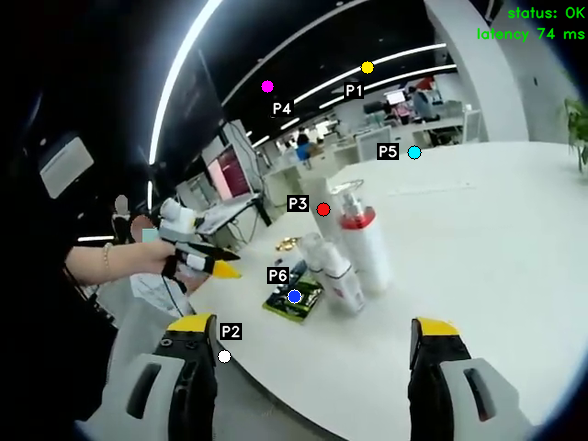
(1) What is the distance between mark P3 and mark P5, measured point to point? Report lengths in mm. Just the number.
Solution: 933
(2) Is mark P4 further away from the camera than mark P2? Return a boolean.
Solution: True
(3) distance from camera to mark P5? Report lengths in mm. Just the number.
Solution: 876
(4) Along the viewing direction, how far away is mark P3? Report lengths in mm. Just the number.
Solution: 250
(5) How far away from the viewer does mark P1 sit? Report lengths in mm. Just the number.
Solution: 3434
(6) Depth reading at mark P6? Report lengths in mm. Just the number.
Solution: 337
